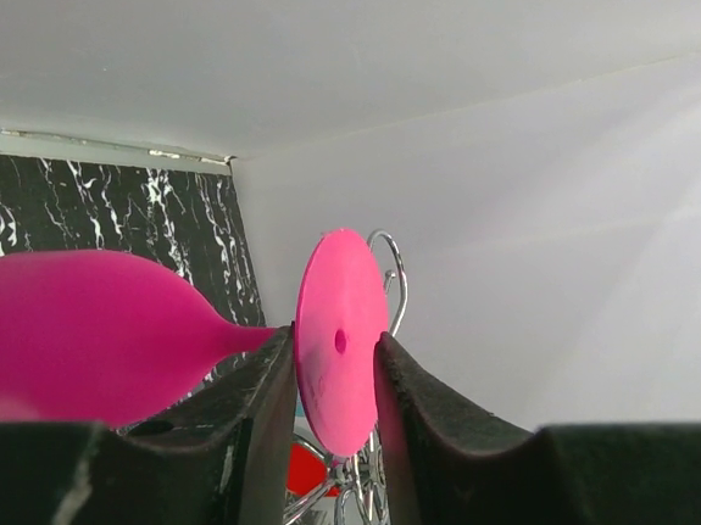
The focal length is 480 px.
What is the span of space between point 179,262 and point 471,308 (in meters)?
0.50

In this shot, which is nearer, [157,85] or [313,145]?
[157,85]

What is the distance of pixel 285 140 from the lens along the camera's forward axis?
857 millimetres

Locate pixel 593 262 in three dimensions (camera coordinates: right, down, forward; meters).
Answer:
(0.406, 0.000, 0.803)

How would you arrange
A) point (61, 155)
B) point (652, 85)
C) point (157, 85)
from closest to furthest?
1. point (157, 85)
2. point (61, 155)
3. point (652, 85)

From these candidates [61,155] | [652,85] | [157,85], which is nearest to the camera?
[157,85]

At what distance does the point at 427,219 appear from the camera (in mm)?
869

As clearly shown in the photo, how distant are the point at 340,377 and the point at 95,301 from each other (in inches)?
3.75

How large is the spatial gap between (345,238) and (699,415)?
894 millimetres

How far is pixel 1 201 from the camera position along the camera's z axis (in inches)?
16.26

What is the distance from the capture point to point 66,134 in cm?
50.3

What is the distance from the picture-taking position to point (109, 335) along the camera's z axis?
16.8 cm

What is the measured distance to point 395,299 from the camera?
2.936 ft

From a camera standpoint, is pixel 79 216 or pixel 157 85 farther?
pixel 79 216

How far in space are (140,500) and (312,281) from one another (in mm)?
99

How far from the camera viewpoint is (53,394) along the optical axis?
0.17 meters

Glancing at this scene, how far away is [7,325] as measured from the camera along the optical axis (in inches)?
6.78

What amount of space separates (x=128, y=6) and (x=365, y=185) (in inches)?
23.98

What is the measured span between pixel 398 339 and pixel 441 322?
0.292 feet

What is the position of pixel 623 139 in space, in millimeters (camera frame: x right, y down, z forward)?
(445, -201, 784)

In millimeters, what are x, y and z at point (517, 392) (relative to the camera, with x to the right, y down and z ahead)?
(299, 234, 857)

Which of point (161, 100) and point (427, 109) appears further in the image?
point (427, 109)

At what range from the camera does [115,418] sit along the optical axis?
0.17 meters
